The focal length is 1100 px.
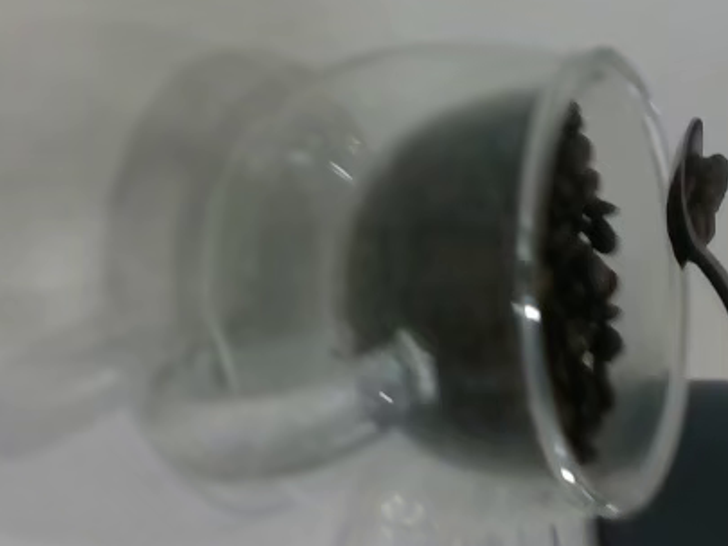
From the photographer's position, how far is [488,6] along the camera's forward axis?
35.0cm

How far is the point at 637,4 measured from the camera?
1.534ft

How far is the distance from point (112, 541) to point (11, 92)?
85 millimetres

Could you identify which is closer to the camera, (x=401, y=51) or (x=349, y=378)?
(x=349, y=378)

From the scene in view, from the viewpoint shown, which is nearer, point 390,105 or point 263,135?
point 263,135

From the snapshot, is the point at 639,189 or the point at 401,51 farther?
the point at 401,51

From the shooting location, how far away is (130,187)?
22.0cm

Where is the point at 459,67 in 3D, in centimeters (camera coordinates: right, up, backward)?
(2.9, 6.2, -33.1)

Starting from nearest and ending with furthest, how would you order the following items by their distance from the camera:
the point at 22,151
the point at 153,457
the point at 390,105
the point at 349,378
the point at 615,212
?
1. the point at 349,378
2. the point at 22,151
3. the point at 153,457
4. the point at 615,212
5. the point at 390,105

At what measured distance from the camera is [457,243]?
0.190 m

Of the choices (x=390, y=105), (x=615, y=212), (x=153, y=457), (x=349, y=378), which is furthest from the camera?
(x=390, y=105)

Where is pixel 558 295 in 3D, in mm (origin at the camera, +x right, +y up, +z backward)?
(39, -4, -219)

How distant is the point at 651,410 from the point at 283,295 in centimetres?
8.6

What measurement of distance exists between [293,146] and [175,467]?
0.251 ft

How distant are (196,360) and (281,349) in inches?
0.80

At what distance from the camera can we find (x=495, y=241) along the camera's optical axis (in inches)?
7.27

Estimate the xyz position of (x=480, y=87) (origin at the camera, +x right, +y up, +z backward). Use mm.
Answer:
(36, 58, -342)

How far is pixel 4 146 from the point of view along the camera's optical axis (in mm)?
196

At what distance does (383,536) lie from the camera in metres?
0.292

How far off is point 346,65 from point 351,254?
8.6cm

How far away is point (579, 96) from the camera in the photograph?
217 mm

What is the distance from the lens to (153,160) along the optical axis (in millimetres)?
225

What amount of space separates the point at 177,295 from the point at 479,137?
7.2cm
